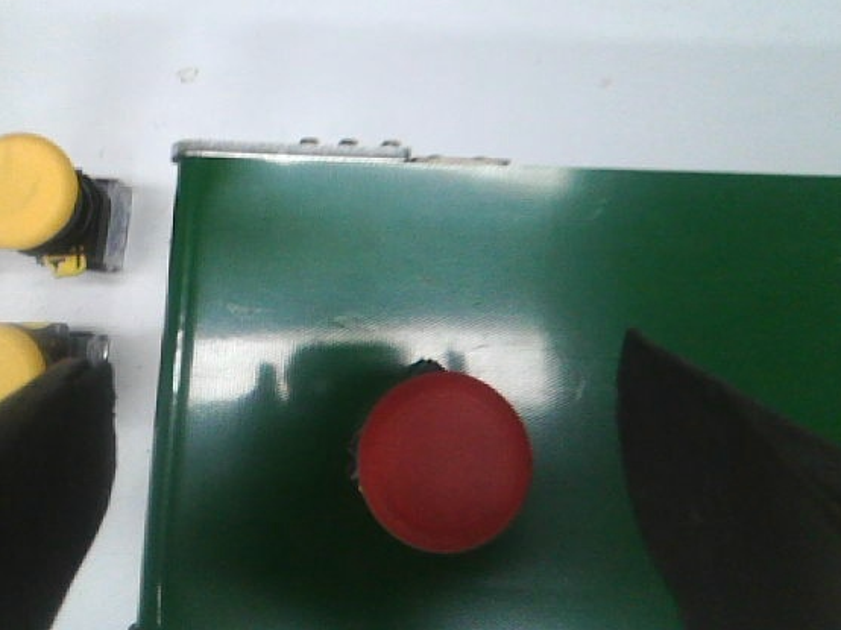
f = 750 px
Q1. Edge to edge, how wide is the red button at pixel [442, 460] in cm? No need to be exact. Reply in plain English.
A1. Approximately 3 cm.

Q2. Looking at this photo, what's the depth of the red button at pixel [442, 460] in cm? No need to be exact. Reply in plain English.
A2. It's 15 cm away.

